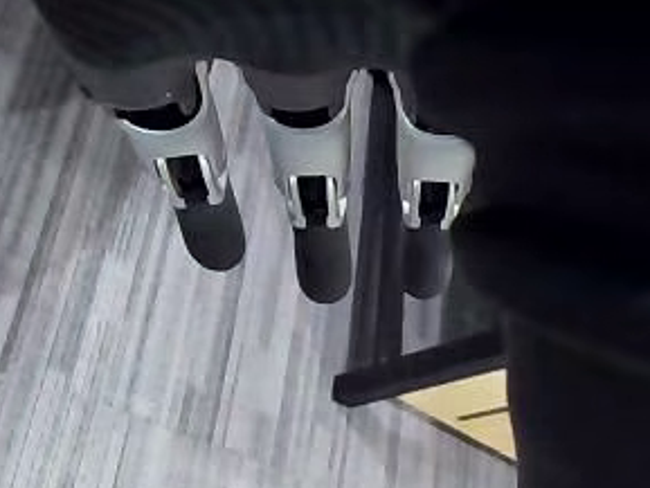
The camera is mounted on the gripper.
For pixel (145, 459) and pixel (147, 23), whose distance to the camera is larger?
Pixel (145, 459) is deeper.
Distance of pixel (304, 401) from the lens?
Looks like 86 centimetres.
Check if pixel (408, 459) is closer to camera than pixel (205, 484).
No.
the depth at pixel (253, 268)?
The camera is 88 centimetres from pixel (253, 268).
Let me know the depth of pixel (592, 403).
It's roughly 6 centimetres from the lens.
